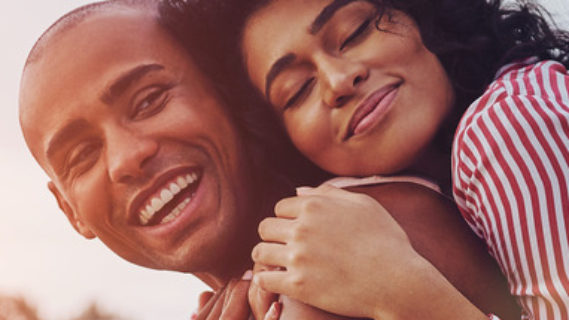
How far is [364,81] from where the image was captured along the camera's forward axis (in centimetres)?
225

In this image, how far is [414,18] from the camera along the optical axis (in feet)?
8.06

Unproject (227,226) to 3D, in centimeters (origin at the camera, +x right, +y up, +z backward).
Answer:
(-16, -19, -274)

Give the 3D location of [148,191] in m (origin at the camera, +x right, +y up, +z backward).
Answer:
(-0.38, -0.09, -2.74)

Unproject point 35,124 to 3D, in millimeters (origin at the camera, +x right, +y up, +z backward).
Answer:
(-721, 103, -2857)

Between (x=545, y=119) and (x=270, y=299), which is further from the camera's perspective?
(x=270, y=299)

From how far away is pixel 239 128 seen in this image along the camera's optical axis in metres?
2.77

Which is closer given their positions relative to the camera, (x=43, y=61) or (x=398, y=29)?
(x=398, y=29)

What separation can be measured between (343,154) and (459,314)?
0.64m

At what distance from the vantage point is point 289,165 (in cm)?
272

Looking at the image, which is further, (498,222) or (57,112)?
(57,112)

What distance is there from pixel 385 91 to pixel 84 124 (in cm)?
94

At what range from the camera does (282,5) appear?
8.16 ft

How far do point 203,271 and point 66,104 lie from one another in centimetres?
62

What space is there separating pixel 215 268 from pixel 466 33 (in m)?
0.96

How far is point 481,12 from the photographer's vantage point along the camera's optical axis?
265 centimetres

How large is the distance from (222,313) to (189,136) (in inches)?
19.8

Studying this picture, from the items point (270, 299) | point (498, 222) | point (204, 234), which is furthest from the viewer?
point (204, 234)

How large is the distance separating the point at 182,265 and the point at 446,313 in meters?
1.20

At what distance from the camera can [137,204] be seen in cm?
275

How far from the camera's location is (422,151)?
2286mm

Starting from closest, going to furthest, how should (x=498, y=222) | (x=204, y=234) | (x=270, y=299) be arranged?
1. (x=498, y=222)
2. (x=270, y=299)
3. (x=204, y=234)

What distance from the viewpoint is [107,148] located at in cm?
273
